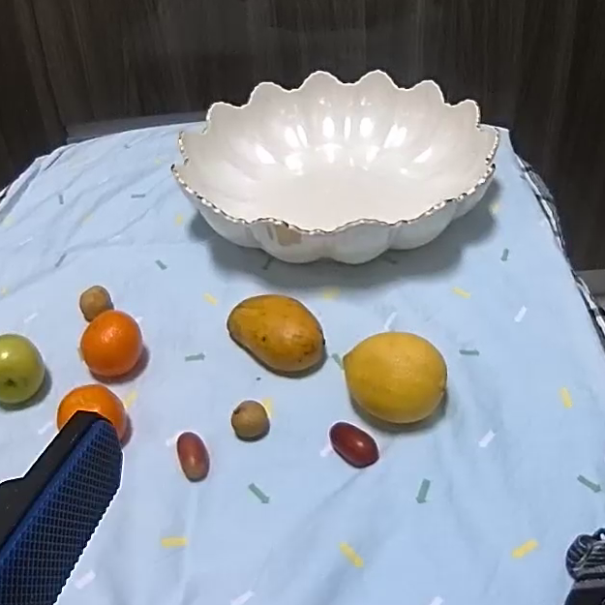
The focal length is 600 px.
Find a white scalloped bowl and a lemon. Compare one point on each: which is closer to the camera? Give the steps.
White scalloped bowl: pixel (337, 179), depth ~ 58.3 cm
Lemon: pixel (395, 378), depth ~ 33.1 cm
Comparison: 33.1 < 58.3
Answer: lemon
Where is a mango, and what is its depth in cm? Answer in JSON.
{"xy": [276, 334], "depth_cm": 38.1}
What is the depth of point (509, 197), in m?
0.535
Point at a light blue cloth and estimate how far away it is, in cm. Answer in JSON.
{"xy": [298, 562], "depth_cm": 27.8}
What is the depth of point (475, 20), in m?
0.766
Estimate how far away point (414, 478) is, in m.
0.319
